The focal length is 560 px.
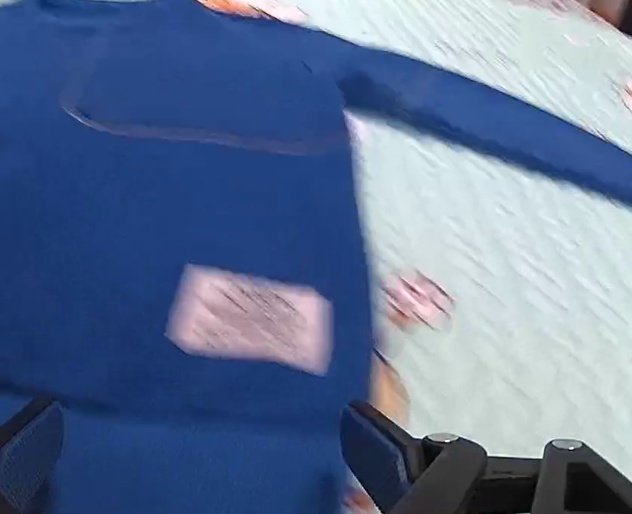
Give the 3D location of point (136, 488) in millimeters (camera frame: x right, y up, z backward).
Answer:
(-53, -71, -156)

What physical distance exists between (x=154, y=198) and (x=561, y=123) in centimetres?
37.7

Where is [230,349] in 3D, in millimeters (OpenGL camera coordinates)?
(-31, -34, -206)

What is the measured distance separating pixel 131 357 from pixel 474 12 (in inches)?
30.79

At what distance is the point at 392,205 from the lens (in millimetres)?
320

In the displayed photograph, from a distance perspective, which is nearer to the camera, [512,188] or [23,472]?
[23,472]

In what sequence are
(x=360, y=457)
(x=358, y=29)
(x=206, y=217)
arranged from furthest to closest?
1. (x=358, y=29)
2. (x=206, y=217)
3. (x=360, y=457)

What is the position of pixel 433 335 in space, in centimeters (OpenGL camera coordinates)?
(5.3, -3.5, -25.0)

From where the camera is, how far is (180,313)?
0.214 meters

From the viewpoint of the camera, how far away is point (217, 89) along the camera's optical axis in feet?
1.220

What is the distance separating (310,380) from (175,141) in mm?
174

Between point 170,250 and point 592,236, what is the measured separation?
276 millimetres

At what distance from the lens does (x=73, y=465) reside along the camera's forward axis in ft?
0.517

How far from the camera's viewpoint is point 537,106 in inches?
19.31

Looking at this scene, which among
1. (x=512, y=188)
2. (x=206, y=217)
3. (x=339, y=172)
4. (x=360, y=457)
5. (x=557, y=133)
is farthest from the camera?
(x=557, y=133)

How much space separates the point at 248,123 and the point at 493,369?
205 mm

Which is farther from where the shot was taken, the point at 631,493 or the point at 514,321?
the point at 514,321

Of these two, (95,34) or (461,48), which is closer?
(95,34)

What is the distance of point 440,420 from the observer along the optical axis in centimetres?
21.5

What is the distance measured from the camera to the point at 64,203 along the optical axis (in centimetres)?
25.2

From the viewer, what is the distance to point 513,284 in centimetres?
29.1

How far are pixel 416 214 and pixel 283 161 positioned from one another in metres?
0.081

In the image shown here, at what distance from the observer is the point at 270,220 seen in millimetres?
271
